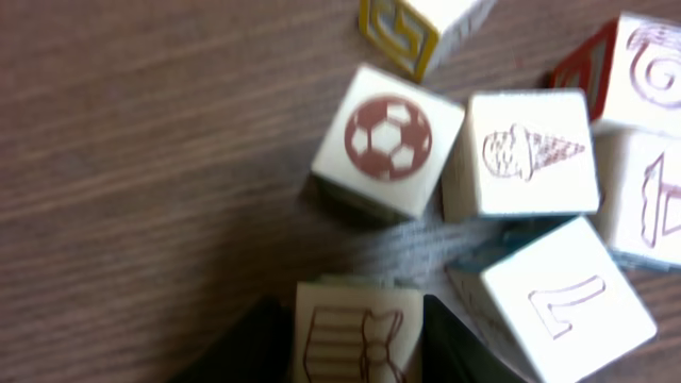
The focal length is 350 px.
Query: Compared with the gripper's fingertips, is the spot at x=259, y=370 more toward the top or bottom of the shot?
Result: bottom
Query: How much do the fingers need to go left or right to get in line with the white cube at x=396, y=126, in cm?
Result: 1.4 centimeters to the right
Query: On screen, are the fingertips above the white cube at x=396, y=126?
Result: no
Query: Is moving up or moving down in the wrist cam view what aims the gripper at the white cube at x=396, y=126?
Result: up
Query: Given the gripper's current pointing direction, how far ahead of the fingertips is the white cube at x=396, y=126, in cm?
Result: 1.2 centimeters
